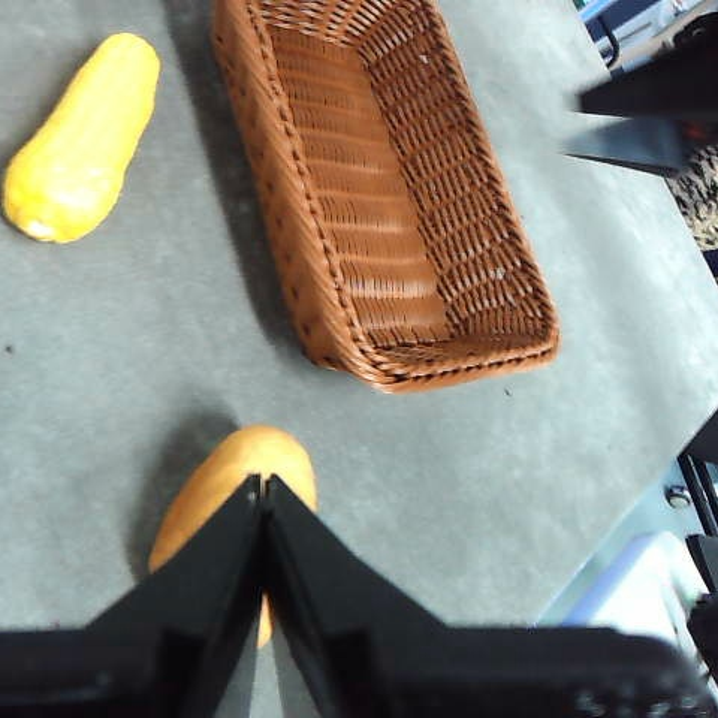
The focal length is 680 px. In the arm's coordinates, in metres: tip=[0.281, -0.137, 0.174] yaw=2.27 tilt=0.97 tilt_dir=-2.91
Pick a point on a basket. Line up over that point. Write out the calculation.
Basket: pixel (412, 283)
Where the gripper would land: (22, 600)
Gap right in the picture ~ 0.214 m
Gap up in the picture ~ 0.208 m
Picture right, in the arm's axes = (cos(yaw), sin(yaw)) = (cos(2.27), sin(2.27)) = (-0.644, 0.765)
Picture up, in the arm's axes = (-sin(yaw), cos(yaw)) = (-0.765, -0.644)
Move = gap right * picture right + gap up * picture up = 0.214 * (-0.644, 0.765) + 0.208 * (-0.765, -0.644) = (-0.297, 0.030) m
New position = tip + move = (0.281, -0.137) + (-0.297, 0.030) = (-0.016, -0.107) m
Length of the move = sqrt((-0.297)**2 + 0.030**2) = 0.299 m
Lined up before moving (within 0.02 m)? 0.299 >= 0.02, so no
